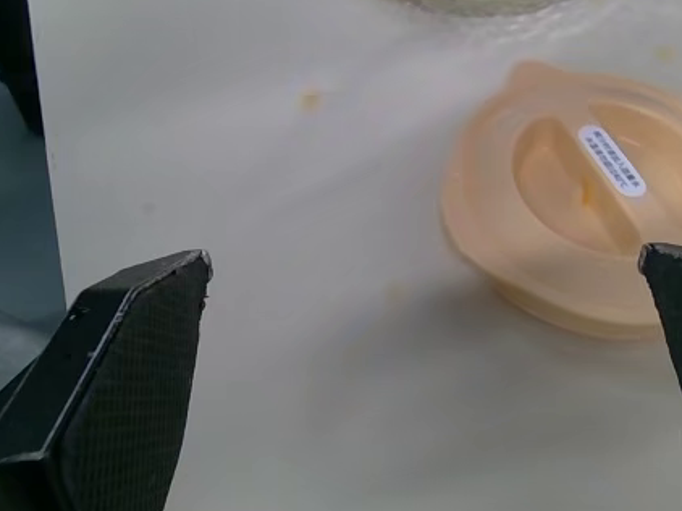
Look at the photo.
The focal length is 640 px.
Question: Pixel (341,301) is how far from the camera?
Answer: 250 millimetres

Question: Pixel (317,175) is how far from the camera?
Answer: 287 millimetres

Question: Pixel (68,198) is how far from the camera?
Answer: 289 millimetres

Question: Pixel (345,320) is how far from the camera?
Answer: 245 millimetres

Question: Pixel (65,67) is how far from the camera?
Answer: 338 millimetres

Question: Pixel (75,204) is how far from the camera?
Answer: 287 millimetres

